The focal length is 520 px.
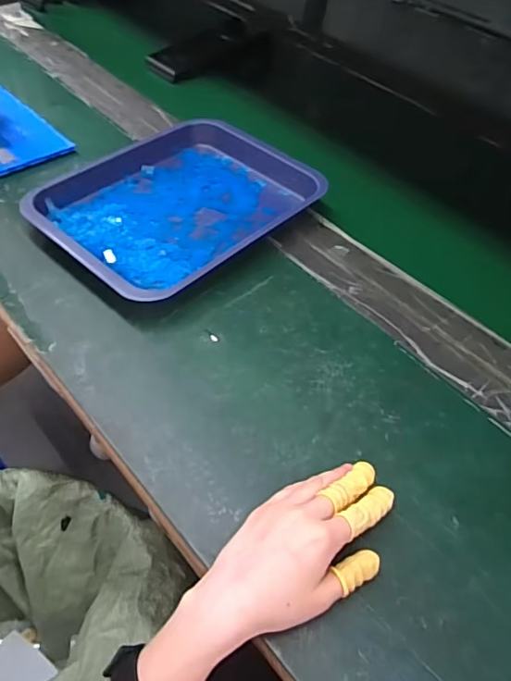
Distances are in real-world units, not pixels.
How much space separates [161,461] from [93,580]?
441 millimetres

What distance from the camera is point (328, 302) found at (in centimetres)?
51.5

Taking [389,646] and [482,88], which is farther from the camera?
[482,88]

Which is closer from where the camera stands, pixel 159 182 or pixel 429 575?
pixel 429 575

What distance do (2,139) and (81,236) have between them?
0.228 meters

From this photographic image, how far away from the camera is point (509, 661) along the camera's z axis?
1.056 feet

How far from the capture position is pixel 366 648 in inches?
12.61

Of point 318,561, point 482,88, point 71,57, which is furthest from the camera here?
point 482,88

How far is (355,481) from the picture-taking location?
1.206 feet

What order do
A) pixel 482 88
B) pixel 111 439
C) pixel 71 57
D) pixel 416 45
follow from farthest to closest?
1. pixel 416 45
2. pixel 482 88
3. pixel 71 57
4. pixel 111 439

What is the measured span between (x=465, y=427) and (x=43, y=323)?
37.8cm

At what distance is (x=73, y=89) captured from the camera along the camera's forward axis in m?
0.777

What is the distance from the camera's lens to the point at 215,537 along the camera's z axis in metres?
0.357

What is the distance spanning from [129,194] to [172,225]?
0.243 feet

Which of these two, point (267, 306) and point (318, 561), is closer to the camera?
point (318, 561)

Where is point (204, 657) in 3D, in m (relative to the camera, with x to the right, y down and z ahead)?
(-0.030, 0.183, 0.299)

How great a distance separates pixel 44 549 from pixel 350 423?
1.639 ft

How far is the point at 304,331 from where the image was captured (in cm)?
48.4

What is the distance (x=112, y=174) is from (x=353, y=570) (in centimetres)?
50.1

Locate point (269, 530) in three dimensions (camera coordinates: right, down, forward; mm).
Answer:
(9, 120, 326)

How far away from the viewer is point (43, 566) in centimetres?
70.6

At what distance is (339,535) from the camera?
326mm

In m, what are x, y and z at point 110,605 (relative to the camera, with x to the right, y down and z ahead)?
(-0.169, 0.310, 0.606)
